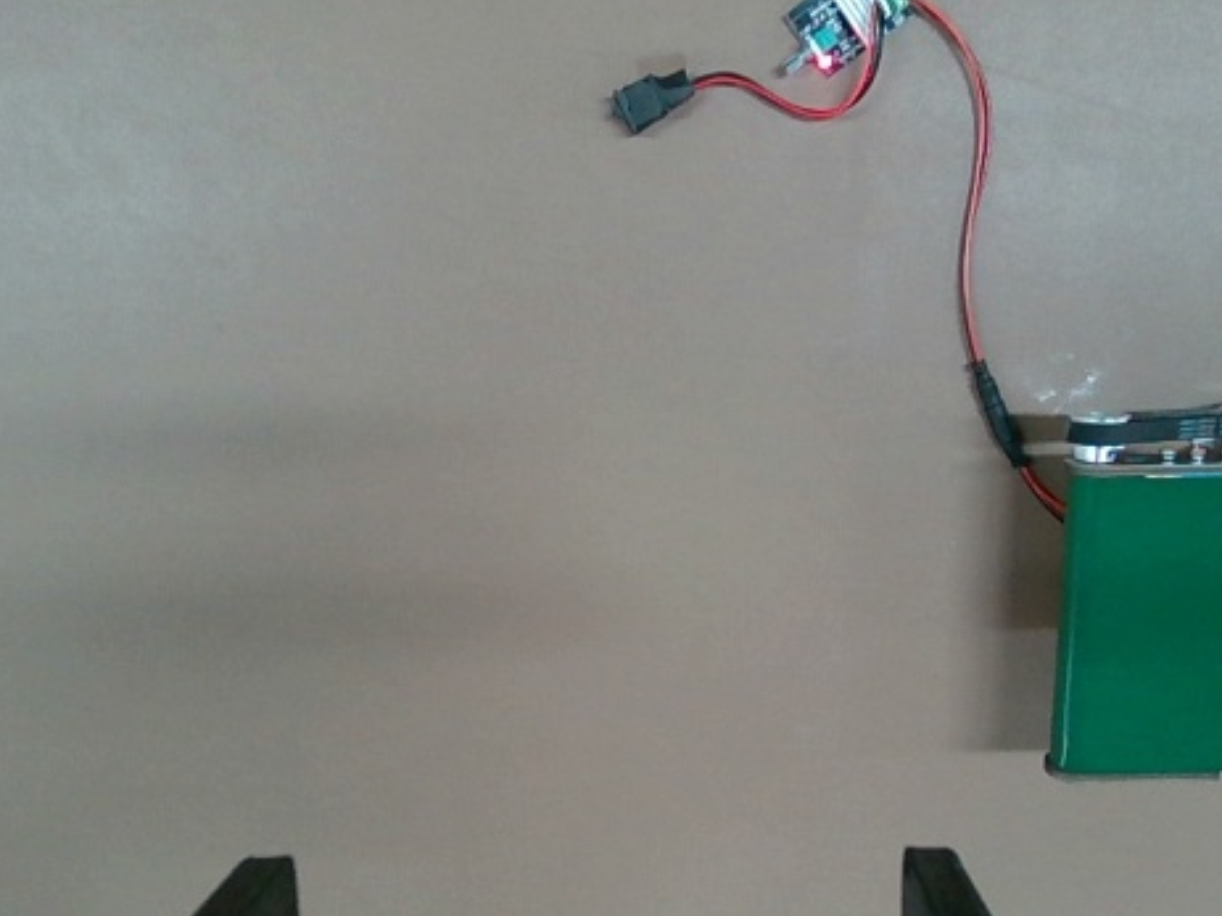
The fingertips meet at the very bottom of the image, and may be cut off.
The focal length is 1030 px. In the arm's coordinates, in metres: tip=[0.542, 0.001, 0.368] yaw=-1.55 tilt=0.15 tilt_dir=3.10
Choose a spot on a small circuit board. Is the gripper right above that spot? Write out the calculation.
Small circuit board: pixel (845, 17)
Going straight down, the gripper lands at: (656, 440)
Error right in the image ≈ 0.094 m
Error up in the image ≈ 0.201 m
Image right, in the arm's axes = (cos(yaw), sin(yaw)) = (cos(-1.55), sin(-1.55)) = (0.021, -1.000)
Image up, in the arm's axes = (-sin(yaw), cos(yaw)) = (1.000, 0.021)
Move = error right × image right + error up × image up = 0.094 × (0.021, -1.000) + 0.201 × (1.000, 0.021) = (0.203, -0.090) m
Target = tip + move = (0.542, 0.001) + (0.203, -0.090) = (0.745, -0.089) m
Distance to move = √(0.203² + (-0.090)²) = 0.222 m
Lined up (within 0.02 m)? 0.222 ≥ 0.02, so no
